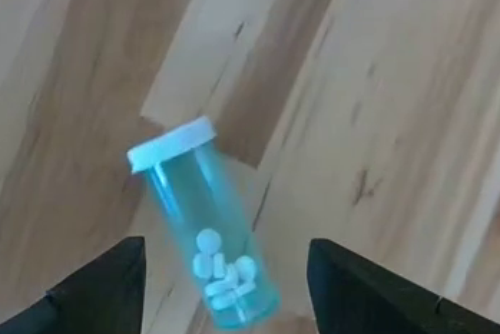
Point the gripper at the white cap at (192, 134): going by the camera picture, up or down?
up
Approach-axis distance from fingertips to the white cap at (192, 134), please. In centimeters, please.
4.7 centimeters
How far is the white cap at (192, 134) displaced sideways from the gripper fingers? In centimeters, please.
left: 1.1 centimeters
